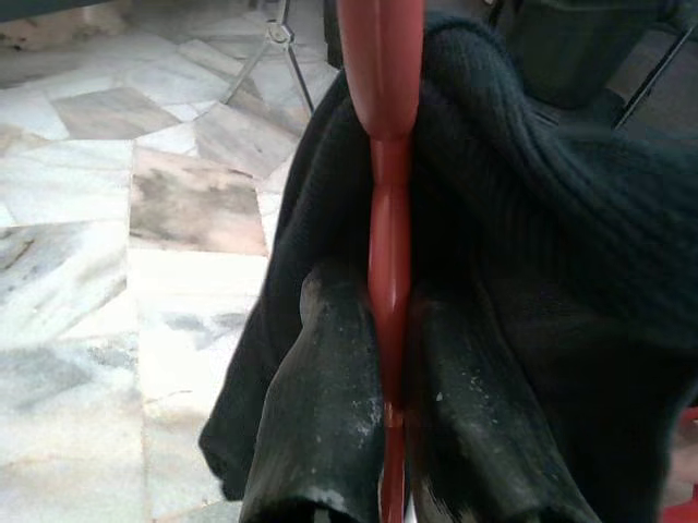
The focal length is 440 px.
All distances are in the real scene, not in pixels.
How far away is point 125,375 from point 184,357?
0.10 meters

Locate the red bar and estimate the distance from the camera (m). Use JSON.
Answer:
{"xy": [386, 218], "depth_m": 0.079}

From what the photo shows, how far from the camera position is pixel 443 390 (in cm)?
5.8

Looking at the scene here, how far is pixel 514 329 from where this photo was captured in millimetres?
81

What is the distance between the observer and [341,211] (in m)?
0.09

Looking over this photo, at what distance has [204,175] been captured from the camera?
112.5 cm

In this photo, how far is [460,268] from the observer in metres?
0.09

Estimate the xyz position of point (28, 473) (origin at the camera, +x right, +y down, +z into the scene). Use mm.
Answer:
(-494, 321, 671)

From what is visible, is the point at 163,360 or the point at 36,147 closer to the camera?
the point at 163,360

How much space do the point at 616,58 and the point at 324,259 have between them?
1.05 m

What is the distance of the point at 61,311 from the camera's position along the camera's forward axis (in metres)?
0.83

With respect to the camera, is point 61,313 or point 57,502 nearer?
point 57,502

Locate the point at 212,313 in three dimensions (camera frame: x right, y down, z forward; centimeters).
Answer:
(-28.1, 9.9, 89.5)

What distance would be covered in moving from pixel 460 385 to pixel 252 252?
0.98 meters

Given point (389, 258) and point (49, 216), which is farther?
point (49, 216)

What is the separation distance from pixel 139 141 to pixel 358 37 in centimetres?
127.0

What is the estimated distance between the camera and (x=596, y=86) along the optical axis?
91.3 cm

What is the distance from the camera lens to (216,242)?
3.291 ft
